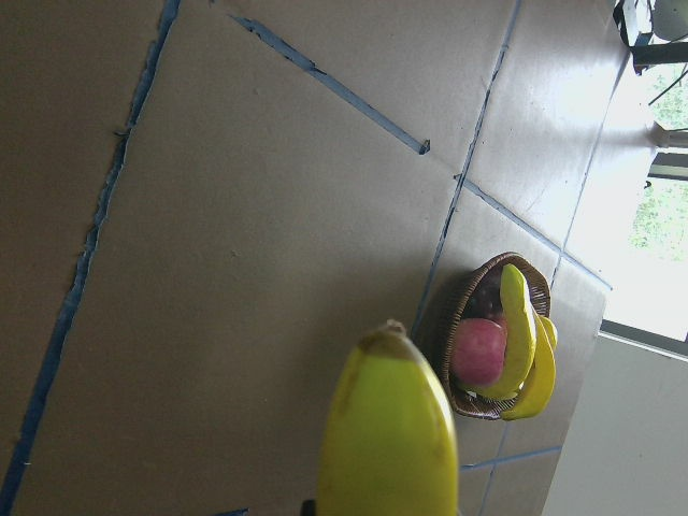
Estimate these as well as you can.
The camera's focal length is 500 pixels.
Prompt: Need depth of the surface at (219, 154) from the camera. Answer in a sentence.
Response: Its depth is about 14.5 inches.

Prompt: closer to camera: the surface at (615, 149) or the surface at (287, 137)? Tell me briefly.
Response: Closer: the surface at (287, 137)

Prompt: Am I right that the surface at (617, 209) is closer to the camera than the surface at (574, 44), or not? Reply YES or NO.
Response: NO

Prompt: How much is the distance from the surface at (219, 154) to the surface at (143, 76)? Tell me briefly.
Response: approx 2.9 inches

